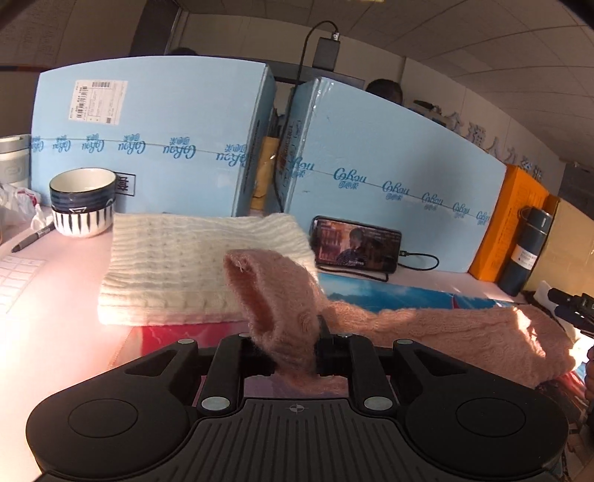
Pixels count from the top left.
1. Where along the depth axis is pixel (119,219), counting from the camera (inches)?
11.0 in.
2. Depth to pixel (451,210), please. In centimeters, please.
46.7 cm.
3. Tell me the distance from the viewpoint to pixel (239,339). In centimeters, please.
10.0 cm.
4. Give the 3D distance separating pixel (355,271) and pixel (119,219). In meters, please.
0.322 m.
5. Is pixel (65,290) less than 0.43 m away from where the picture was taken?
Yes.
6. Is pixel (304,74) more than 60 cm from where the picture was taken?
No.
